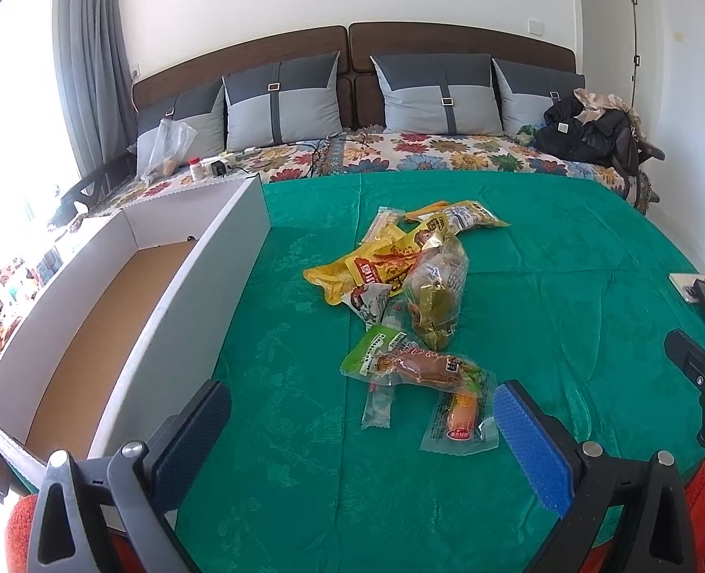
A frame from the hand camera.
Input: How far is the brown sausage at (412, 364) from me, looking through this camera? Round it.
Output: It's about 25 cm away.
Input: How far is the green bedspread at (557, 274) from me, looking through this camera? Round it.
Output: It's about 36 cm away.
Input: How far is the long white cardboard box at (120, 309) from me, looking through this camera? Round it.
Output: It's about 39 cm away.
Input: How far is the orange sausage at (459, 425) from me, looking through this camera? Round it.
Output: It's about 22 cm away.
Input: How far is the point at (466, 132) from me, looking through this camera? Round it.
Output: It's about 120 cm away.
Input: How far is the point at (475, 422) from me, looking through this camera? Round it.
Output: It's about 22 cm away.
